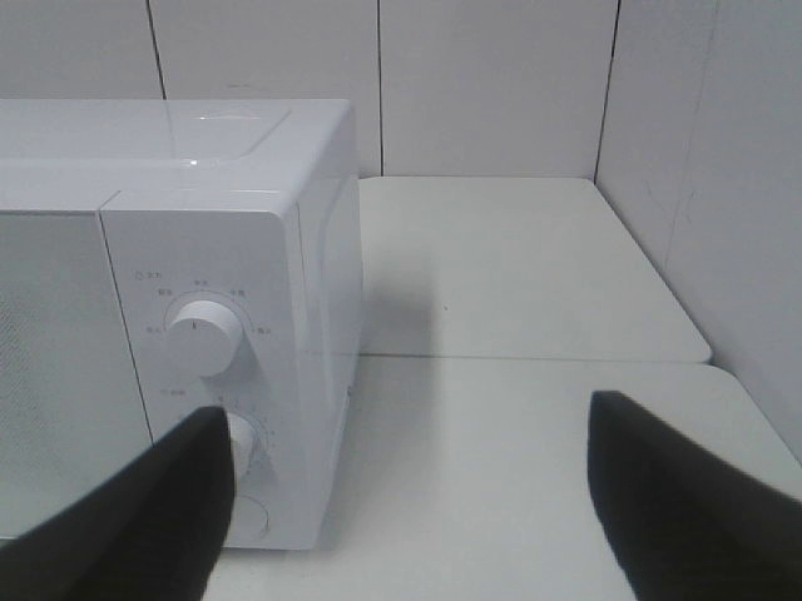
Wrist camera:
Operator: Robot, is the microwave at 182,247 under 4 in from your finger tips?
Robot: no
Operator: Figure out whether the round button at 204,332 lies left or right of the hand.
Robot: left
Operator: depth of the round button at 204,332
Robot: 12 in
